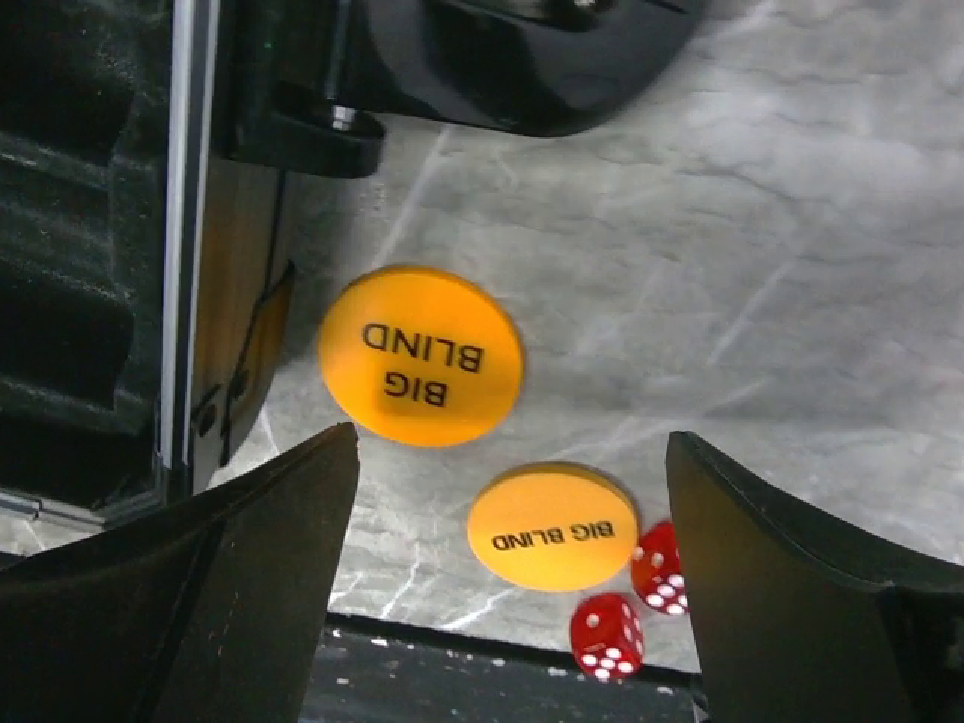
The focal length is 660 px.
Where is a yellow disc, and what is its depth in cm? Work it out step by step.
Position in the image: (417, 338)
Endpoints: (328, 310), (513, 403)
Size in the image = √((513 − 328)² + (403 − 310)²) = 207 px
Physical size ≈ 4.9 cm
Depth = focal length × physical size / size in the image = 660 × 4.9 / 207 = 15.6 cm
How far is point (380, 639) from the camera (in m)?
0.220
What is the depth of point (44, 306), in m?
0.133
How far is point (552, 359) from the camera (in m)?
0.156
